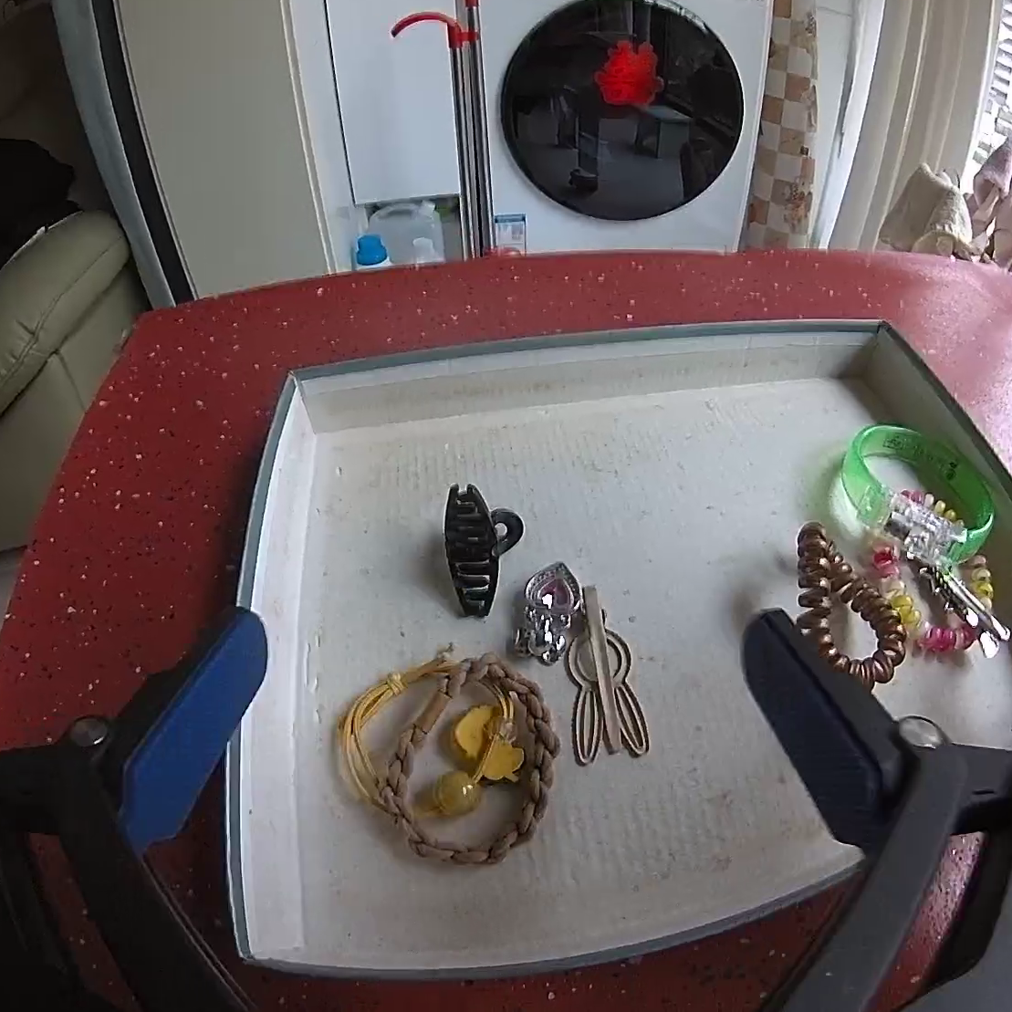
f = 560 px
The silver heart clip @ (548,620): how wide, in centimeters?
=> Something like 1.8 cm.
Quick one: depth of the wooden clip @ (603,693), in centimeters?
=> Its depth is about 15.8 cm.
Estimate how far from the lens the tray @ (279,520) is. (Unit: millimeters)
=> Depth: 187 mm.
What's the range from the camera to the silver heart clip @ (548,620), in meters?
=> That's 0.171 m.
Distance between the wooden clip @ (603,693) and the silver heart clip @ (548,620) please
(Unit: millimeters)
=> The distance is about 29 mm.
